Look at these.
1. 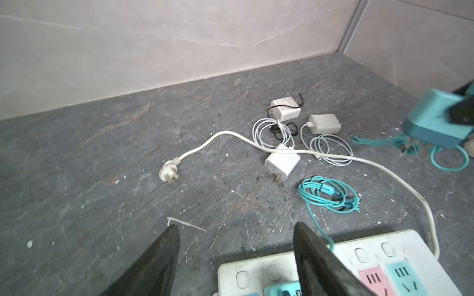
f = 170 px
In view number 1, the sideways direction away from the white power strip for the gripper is left.
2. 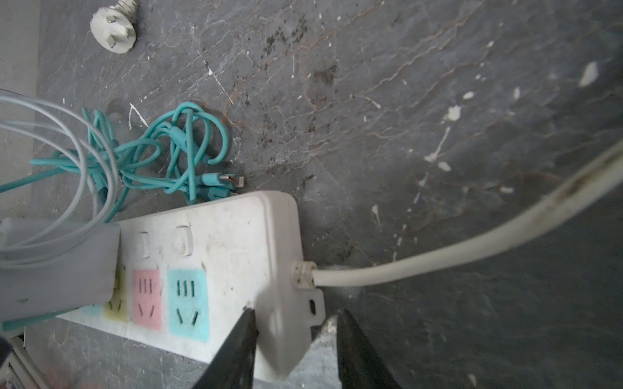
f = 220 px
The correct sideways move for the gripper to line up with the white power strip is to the left.
